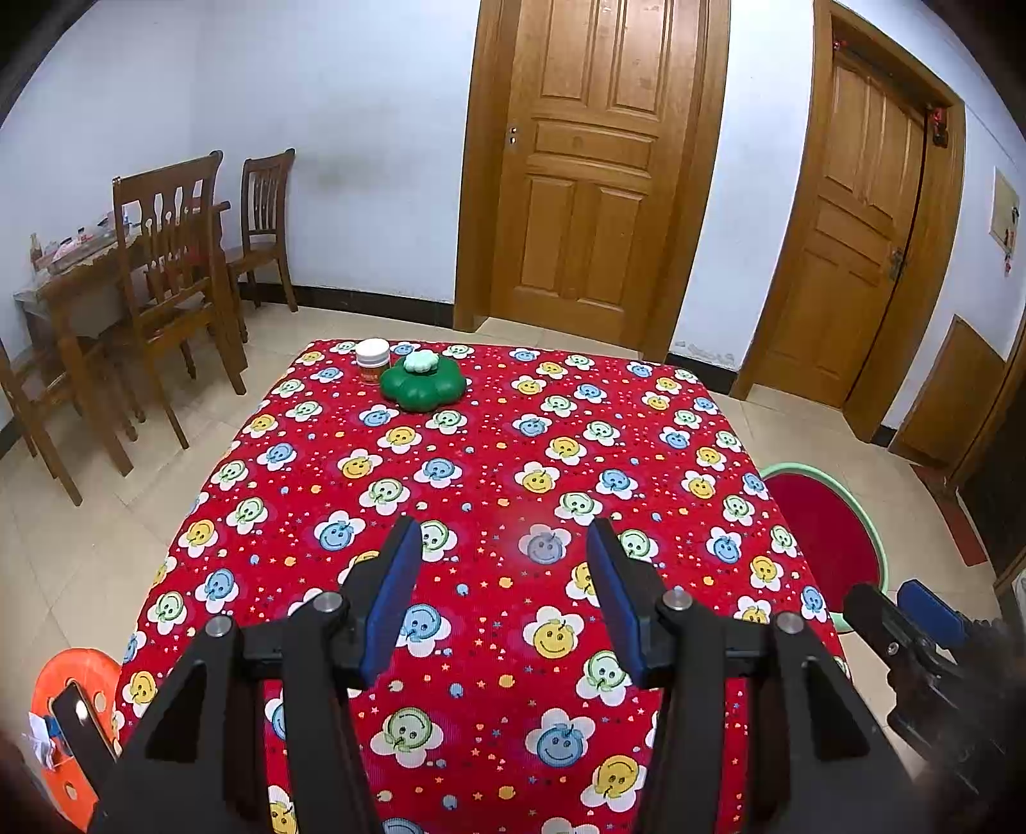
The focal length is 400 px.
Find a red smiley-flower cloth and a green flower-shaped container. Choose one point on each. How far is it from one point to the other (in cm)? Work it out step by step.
Red smiley-flower cloth: pixel (504, 716), depth ≈ 18.2 cm
Green flower-shaped container: pixel (440, 386), depth ≈ 41.2 cm
Difference across the image ≈ 22.0 cm
Depth difference = 41.2 - 18.2 = 23.0 cm
Straight-line distance = sqrt(difference across the image^2 + depth difference^2) = sqrt(22.0^2 + 23.0^2) = 31.8 cm
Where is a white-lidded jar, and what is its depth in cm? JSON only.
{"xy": [372, 351], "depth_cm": 42.1}
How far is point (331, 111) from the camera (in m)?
1.272
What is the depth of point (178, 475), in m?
0.949
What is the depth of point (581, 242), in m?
1.621
